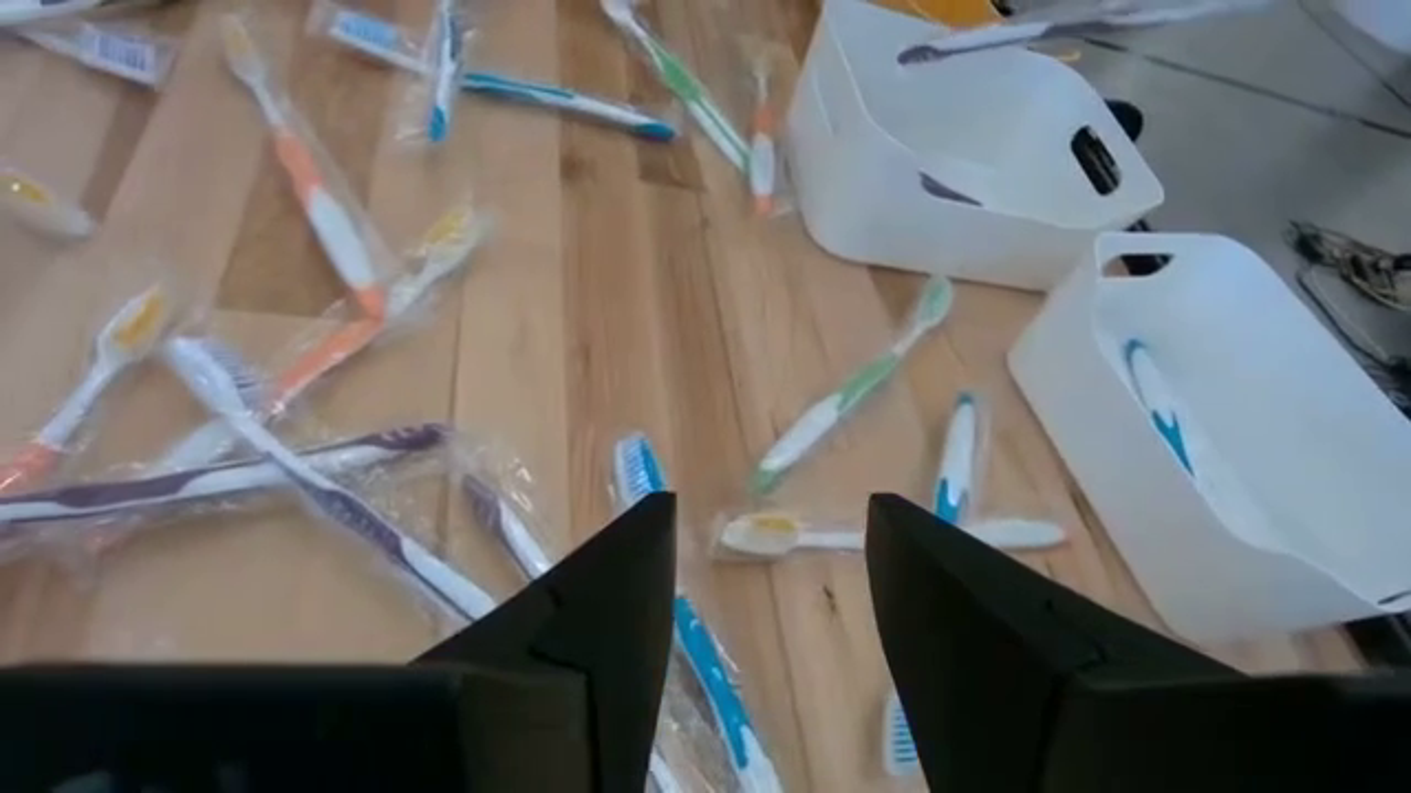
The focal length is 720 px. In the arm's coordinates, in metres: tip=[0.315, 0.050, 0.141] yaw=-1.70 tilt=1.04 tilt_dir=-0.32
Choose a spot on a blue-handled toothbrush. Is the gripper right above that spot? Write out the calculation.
Blue-handled toothbrush: at (640, 476)
Where the gripper would land: (591, 737)
Gap right in the picture ≈ 0.008 m
Gap up in the picture ≈ 0.090 m
Picture right, in the arm's axes = (cos(yaw), sin(yaw)) = (cos(-1.70), sin(-1.70)) = (-0.129, -0.992)
Picture up, in the arm's axes = (-sin(yaw), cos(yaw)) = (0.992, -0.129)
Move = gap right * picture right + gap up * picture up = 0.008 * (-0.129, -0.992) + 0.090 * (0.992, -0.129) = (0.088, -0.020) m
New position = tip + move = (0.315, 0.050) + (0.088, -0.020) = (0.403, 0.030) m
Distance to move = sqrt(0.088^2 + (-0.020)^2) = 0.090 m
Lined up (within 0.02 m)? 0.090 >= 0.02, so no
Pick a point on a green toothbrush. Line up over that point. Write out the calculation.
Green toothbrush: at (673, 73)
Where the gripper would land: (591, 737)
Gap right in the picture ≈ 0.011 m
Gap up in the picture ≈ 0.380 m
Picture right, in the arm's axes = (cos(yaw), sin(yaw)) = (cos(-1.70), sin(-1.70)) = (-0.129, -0.992)
Picture up, in the arm's axes = (-sin(yaw), cos(yaw)) = (0.992, -0.129)
Move = gap right * picture right + gap up * picture up = 0.011 * (-0.129, -0.992) + 0.380 * (0.992, -0.129) = (0.376, -0.060) m
New position = tip + move = (0.315, 0.050) + (0.376, -0.060) = (0.691, -0.010) m
Distance to move = sqrt(0.376^2 + (-0.060)^2) = 0.381 m
Lined up already (within 0.02 m)? 0.381 >= 0.02, so no
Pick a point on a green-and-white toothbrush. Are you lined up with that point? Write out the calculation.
Green-and-white toothbrush: at (841, 404)
Where the gripper would land: (591, 737)
Gap right in the picture ≈ 0.100 m
Gap up in the picture ≈ 0.147 m
Picture right, in the arm's axes = (cos(yaw), sin(yaw)) = (cos(-1.70), sin(-1.70)) = (-0.129, -0.992)
Picture up, in the arm's axes = (-sin(yaw), cos(yaw)) = (0.992, -0.129)
Move = gap right * picture right + gap up * picture up = 0.100 * (-0.129, -0.992) + 0.147 * (0.992, -0.129) = (0.133, -0.118) m
New position = tip + move = (0.315, 0.050) + (0.133, -0.118) = (0.448, -0.068) m
Distance to move = sqrt(0.133^2 + (-0.118)^2) = 0.178 m
Lined up (within 0.02 m)? 0.178 >= 0.02, so no
